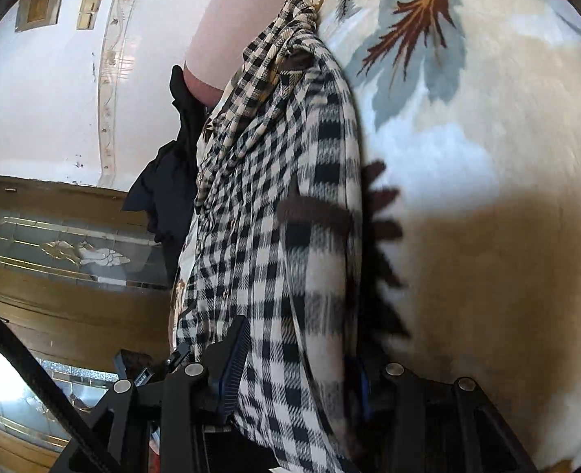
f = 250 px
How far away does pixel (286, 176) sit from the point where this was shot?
~20.9 cm
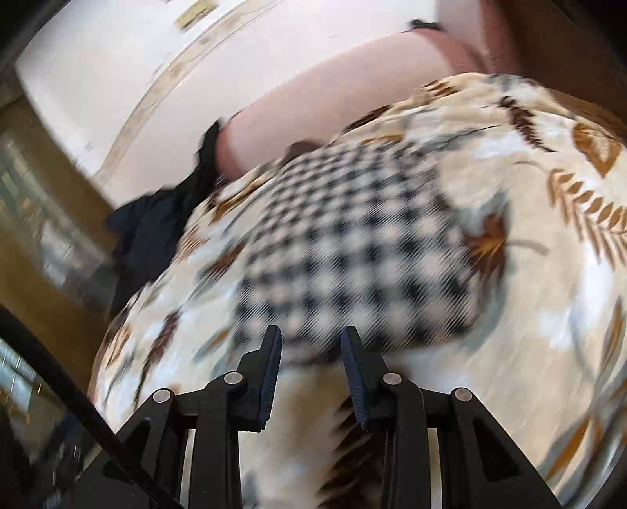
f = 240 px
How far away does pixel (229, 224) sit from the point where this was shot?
~52.8 cm
